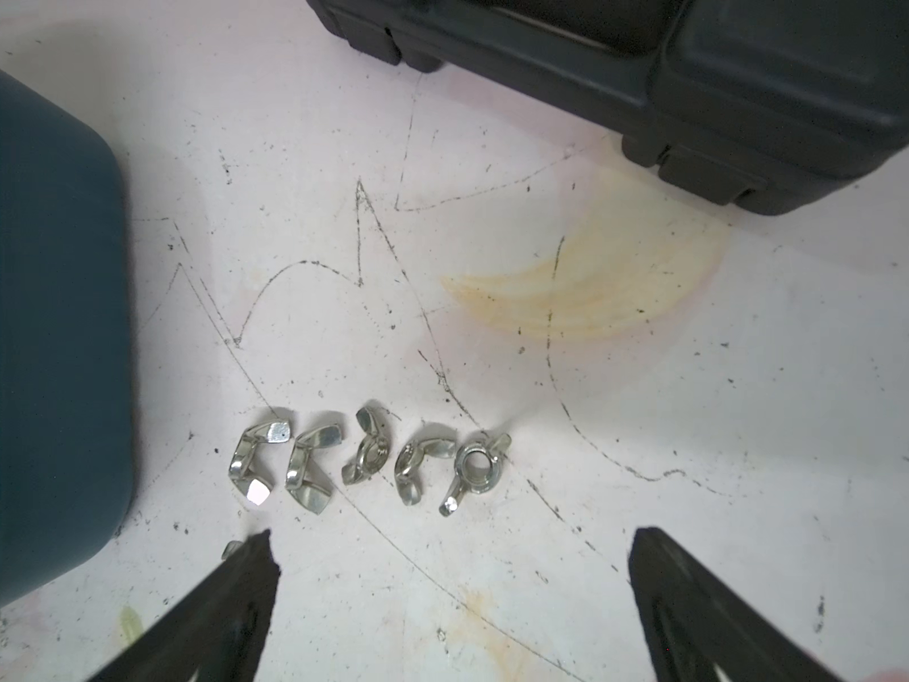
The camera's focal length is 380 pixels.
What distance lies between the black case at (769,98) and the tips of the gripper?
5.6 in.

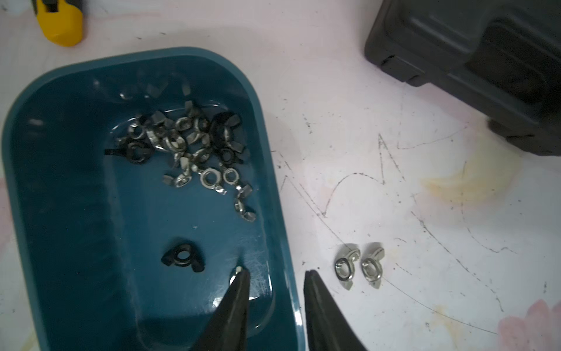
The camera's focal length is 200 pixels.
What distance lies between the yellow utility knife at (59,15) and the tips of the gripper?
10.5 in.

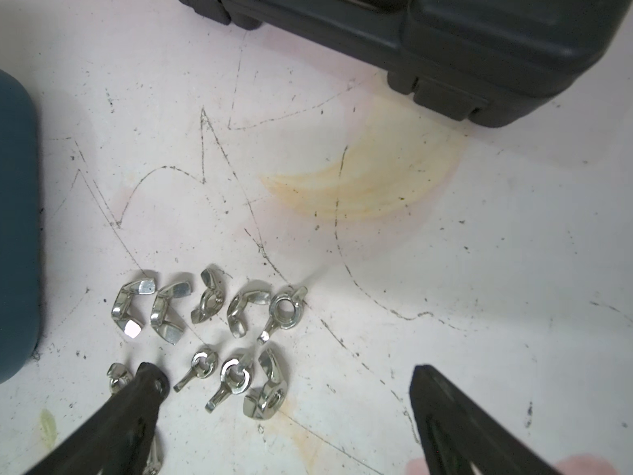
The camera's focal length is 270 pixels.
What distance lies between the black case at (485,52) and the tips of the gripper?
5.5 in.

